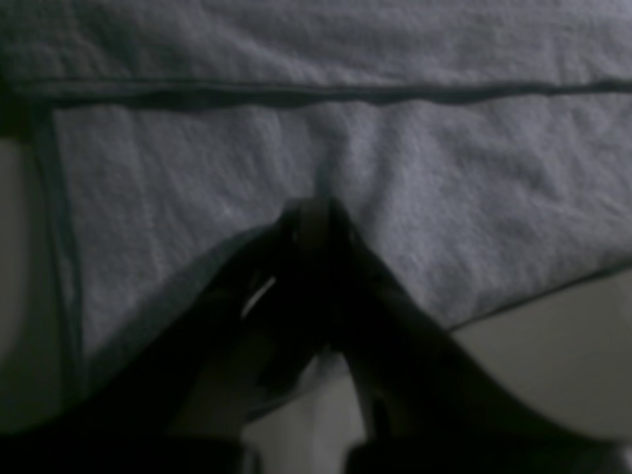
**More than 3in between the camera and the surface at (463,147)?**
Yep.

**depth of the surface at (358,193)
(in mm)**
About 127mm.

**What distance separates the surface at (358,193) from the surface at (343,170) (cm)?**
Roughly 1.0cm.

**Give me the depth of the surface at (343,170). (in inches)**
5.0in, roughly.

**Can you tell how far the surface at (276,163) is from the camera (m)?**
0.123m or so.

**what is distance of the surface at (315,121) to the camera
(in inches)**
I'd say 5.2in.

